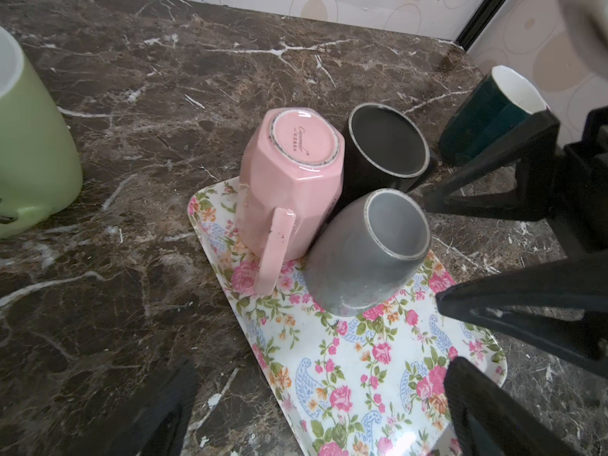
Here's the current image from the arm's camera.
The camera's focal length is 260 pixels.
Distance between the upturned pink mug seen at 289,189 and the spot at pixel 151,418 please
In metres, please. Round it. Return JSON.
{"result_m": 0.12}

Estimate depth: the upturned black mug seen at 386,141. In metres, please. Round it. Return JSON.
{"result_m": 0.22}

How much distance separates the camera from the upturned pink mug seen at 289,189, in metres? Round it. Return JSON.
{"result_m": 0.16}

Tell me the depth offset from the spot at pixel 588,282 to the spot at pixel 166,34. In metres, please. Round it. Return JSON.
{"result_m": 0.25}

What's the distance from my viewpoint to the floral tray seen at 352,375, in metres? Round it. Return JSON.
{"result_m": 0.22}

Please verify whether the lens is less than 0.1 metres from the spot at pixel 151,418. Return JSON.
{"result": true}

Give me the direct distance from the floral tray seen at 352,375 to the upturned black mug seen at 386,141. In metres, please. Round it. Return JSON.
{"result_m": 0.19}

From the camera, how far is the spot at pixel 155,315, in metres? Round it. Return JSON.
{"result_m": 0.21}

